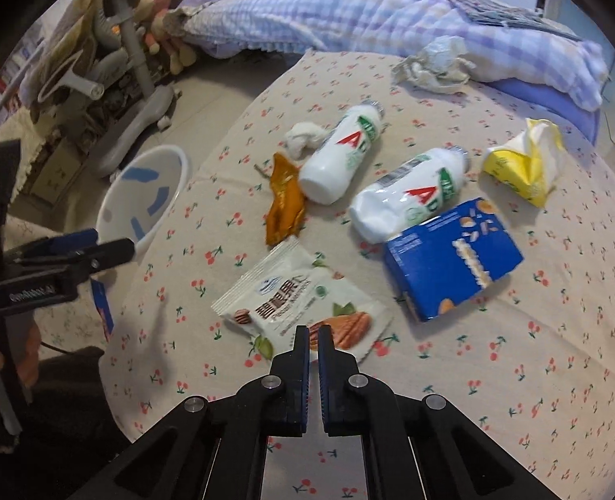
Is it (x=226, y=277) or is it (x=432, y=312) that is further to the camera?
(x=226, y=277)

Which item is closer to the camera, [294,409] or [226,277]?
[294,409]

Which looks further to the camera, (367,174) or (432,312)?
(367,174)

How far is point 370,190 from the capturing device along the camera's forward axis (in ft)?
0.525

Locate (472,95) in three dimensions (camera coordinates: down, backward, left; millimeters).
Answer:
(-207, -225, -210)

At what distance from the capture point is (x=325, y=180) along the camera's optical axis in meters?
0.169

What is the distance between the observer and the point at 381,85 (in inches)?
9.93

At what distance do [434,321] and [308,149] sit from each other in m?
0.182

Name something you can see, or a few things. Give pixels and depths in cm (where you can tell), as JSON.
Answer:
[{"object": "cherry-print tablecloth", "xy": [514, 368], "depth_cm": 11.8}, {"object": "tissue wad", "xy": [304, 139], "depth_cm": 21.0}, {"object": "orange peel", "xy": [286, 199], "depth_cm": 18.9}, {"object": "blue carton", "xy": [454, 256], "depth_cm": 13.6}, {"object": "yellow carton", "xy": [522, 167]}, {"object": "white pecan-kernel packet", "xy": [299, 304], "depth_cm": 15.4}]

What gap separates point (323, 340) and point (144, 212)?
0.434 metres

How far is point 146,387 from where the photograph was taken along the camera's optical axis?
6.47 inches

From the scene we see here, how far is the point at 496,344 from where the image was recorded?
12.9 cm

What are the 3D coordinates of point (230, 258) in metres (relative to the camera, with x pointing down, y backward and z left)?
(0.006, -0.196, 0.063)

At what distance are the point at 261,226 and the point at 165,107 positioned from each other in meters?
1.108

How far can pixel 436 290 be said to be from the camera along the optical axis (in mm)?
131

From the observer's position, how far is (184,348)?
0.567 feet

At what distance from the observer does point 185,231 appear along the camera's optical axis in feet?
0.735

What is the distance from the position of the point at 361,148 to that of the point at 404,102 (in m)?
0.124
